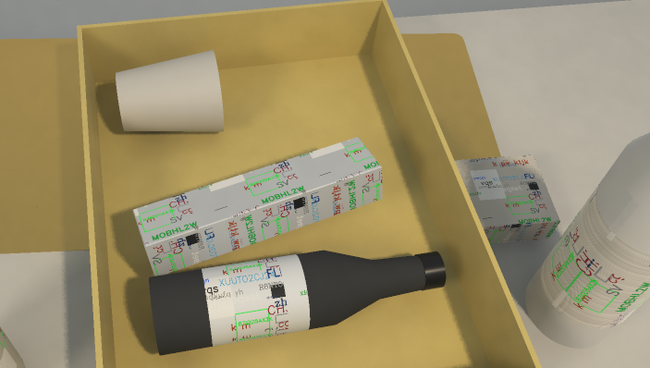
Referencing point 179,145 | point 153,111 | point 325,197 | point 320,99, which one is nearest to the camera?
point 325,197

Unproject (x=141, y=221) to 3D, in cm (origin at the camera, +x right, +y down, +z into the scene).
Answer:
(-14.3, 2.9, 54.1)

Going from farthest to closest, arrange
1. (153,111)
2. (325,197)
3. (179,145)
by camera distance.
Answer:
(179,145) > (153,111) > (325,197)

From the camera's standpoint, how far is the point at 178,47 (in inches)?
27.31

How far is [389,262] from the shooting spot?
56.5 cm

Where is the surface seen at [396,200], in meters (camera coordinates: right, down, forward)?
(0.066, 0.015, 0.655)

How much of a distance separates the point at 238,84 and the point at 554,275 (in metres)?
0.360

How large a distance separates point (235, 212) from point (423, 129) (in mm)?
202

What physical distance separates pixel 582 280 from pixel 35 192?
465 millimetres

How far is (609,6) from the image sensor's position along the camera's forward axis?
0.857m

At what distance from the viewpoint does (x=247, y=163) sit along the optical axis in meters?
0.664

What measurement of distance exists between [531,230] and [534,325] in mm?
85

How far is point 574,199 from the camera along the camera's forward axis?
26.80 inches

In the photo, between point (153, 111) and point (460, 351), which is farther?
point (153, 111)

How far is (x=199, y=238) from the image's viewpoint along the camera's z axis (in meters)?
0.538

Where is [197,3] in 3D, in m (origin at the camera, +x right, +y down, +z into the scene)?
(-0.198, -0.281, 1.093)

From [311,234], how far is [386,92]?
194 mm

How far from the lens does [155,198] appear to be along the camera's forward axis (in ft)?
2.070

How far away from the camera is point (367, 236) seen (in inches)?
24.77

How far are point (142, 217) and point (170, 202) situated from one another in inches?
0.98

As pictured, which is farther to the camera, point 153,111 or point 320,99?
point 320,99

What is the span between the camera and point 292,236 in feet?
2.039
